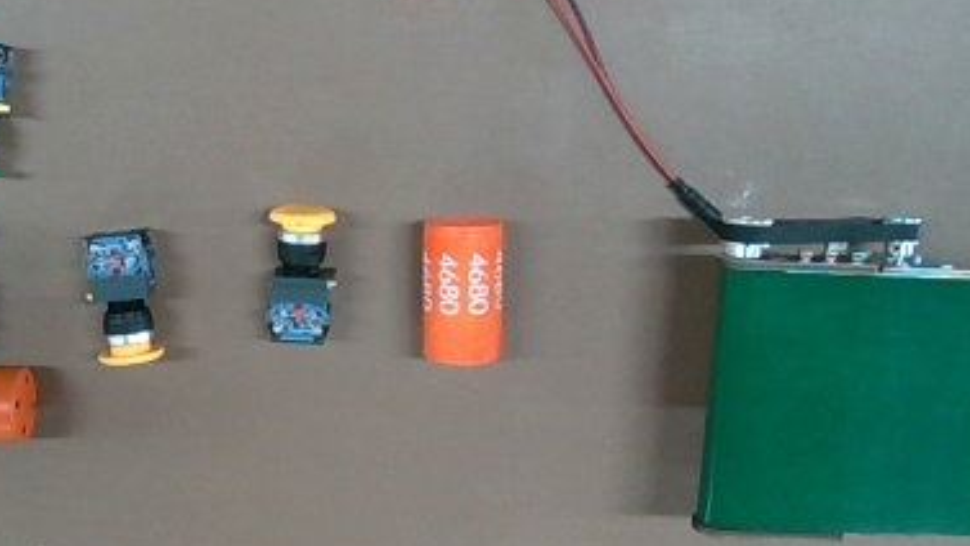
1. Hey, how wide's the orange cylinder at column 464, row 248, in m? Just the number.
0.05
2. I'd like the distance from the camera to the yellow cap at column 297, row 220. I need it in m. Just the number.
0.57
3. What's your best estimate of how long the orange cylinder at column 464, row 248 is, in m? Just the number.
0.08
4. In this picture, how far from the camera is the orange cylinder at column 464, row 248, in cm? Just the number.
56
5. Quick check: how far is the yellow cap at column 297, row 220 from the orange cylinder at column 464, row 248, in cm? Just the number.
10
